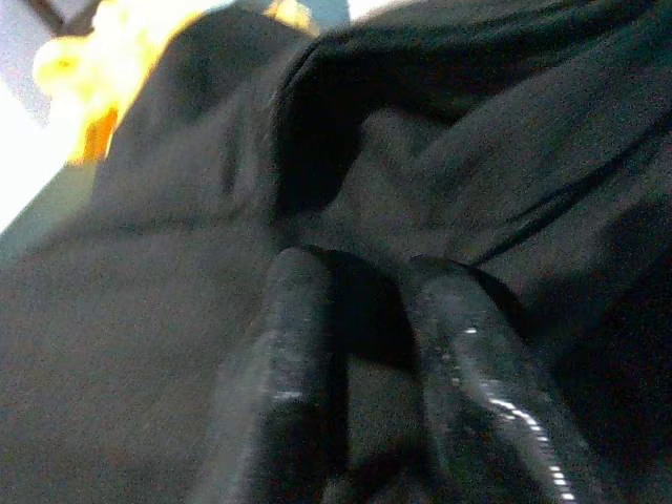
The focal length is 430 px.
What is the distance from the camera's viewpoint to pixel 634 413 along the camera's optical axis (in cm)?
8.9

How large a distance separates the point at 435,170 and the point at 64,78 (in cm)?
18.9

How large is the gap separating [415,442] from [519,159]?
62 mm

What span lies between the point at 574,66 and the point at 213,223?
88 millimetres

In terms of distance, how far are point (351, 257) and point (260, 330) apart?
0.040 meters

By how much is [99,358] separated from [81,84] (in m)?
0.148

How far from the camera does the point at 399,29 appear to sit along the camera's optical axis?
0.082 m

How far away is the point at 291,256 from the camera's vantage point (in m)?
0.088

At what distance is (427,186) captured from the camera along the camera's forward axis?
9.9 centimetres

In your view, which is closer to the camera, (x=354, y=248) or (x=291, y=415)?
(x=291, y=415)

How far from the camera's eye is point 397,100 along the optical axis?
10.3 cm

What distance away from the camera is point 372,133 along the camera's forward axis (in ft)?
0.358

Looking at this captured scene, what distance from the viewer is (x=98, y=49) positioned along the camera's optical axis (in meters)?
0.196

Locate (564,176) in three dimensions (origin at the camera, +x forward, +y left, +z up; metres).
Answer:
(0.089, -0.047, 0.015)

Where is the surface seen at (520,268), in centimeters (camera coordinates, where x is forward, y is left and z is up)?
(9.4, -4.0, -0.4)

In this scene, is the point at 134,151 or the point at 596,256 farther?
the point at 134,151

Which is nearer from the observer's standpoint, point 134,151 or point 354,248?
point 354,248

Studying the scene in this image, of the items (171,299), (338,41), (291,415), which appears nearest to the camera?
(291,415)

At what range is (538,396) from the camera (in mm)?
56

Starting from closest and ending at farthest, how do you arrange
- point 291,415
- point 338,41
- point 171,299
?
point 291,415 < point 338,41 < point 171,299

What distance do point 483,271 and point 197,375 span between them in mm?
70

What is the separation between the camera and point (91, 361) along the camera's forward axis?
0.338ft

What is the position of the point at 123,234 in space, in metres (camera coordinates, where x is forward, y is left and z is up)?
(0.114, 0.058, 0.004)
